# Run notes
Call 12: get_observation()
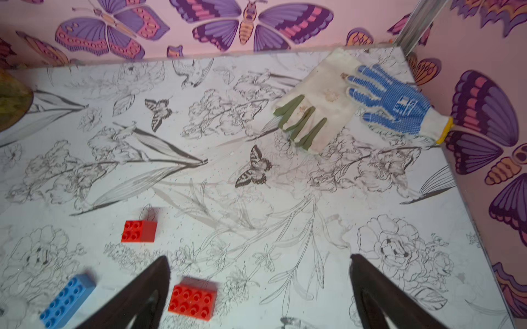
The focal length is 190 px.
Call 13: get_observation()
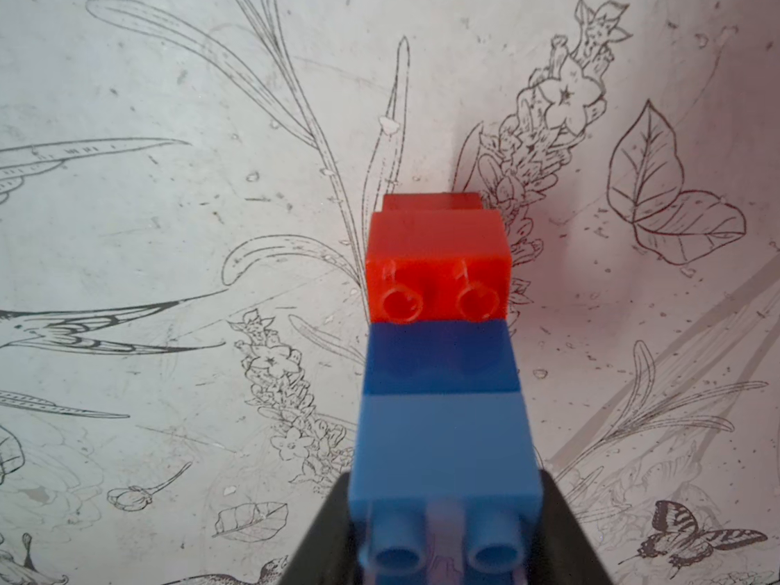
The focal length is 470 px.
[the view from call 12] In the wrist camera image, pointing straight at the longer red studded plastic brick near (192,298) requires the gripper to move down.
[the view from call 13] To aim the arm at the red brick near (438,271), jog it 0.2 cm left and 3.5 cm up.
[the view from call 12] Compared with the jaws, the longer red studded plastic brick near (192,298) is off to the left.
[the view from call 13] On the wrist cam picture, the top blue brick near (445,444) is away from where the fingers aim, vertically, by 1.7 cm up.
